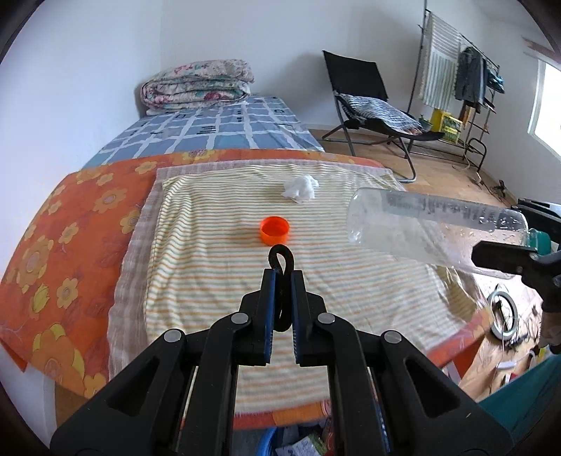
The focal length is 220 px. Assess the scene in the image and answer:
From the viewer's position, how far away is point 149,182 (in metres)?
0.45

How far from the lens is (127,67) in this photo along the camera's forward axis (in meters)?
0.76

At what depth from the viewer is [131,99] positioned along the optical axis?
3.027ft

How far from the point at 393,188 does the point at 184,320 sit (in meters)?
0.54

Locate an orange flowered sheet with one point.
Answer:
[70,239]

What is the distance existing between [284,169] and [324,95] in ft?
5.03

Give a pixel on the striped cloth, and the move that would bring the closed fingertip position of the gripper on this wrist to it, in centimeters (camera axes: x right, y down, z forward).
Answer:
[210,267], offset (-9.9, 3.0, 15.7)

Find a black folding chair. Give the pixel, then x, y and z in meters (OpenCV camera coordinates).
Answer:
[357,76], at (0.603, -1.145, 1.353)

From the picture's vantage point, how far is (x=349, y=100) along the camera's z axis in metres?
1.21

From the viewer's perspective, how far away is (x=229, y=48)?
126.9cm

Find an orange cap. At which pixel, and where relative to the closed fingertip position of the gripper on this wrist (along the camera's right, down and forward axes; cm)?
(275, 230), offset (-0.9, -2.0, 21.4)

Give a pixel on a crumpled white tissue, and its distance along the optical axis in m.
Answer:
[301,188], 0.409 m

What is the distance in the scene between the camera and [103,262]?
0.27 metres

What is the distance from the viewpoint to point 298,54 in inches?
54.34

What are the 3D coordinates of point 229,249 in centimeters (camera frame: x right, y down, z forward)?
(-7.8, 4.3, 31.5)

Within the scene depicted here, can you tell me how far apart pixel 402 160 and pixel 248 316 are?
1861 mm

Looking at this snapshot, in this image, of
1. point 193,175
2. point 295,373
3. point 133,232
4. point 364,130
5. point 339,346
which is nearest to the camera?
point 339,346

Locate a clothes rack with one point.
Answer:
(463, 81)

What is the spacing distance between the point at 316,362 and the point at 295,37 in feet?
6.42

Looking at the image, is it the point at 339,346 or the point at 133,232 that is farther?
the point at 133,232

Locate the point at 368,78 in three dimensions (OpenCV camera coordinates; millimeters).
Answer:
(708, -1160, 1373)

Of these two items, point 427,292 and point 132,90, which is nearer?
point 427,292

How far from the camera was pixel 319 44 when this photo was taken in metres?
1.32
